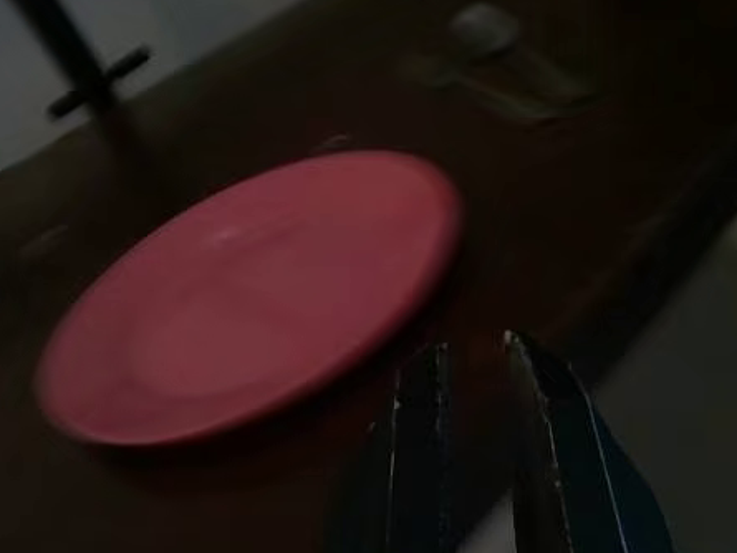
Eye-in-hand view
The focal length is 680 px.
- Please compare the surface at (320, 280) and the surface at (550, 376) and say which is nearer to the camera.
- the surface at (550, 376)
- Less than 0.9 m from the camera: is that where the surface at (406, 179) is? Reply YES or NO.
- YES
- Looking at this photo, is the surface at (376, 158) farther from the camera than the surface at (103, 371)? Reply YES or NO.
- YES
- Can you tell how far the surface at (429, 166) is from the camera? I need it in meters.
- 0.365 m
- I need the actual distance from the surface at (406, 179) to the surface at (641, 249), not the on-screen one. I need it in meters.
- 0.128 m
